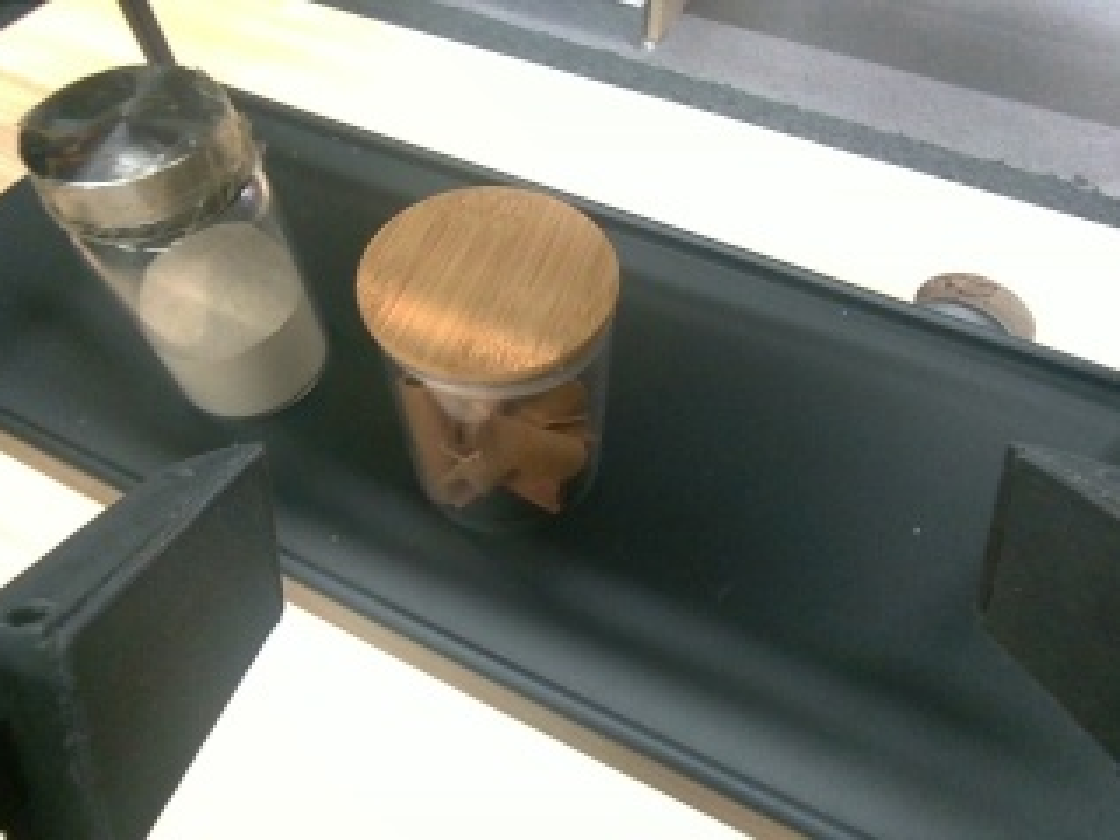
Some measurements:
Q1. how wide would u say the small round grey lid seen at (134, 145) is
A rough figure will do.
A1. 5 centimeters.

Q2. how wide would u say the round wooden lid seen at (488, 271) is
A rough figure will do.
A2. 7 centimeters.

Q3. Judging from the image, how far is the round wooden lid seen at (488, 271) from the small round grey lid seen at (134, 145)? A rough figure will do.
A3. 10 centimeters.

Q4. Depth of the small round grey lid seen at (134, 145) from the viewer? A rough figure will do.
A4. 20 centimeters.

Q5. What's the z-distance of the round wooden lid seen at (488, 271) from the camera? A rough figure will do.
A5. 20 centimeters.

